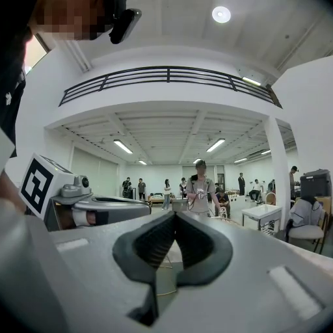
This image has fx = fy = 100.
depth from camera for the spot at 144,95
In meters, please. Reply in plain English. The spot at 144,95 sits 1.397 m from the camera.
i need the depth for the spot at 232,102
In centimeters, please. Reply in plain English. From the lens, the spot at 232,102 is about 133.2 cm away.
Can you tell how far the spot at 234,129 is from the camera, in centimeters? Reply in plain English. Seen from the camera, the spot at 234,129 lies at a depth of 247.2 cm.
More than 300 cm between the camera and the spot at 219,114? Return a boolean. false
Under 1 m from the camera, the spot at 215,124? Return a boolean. false
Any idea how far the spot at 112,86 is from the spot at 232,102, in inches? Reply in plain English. As the crow flies, the spot at 112,86 to the spot at 232,102 is 95.5 in.
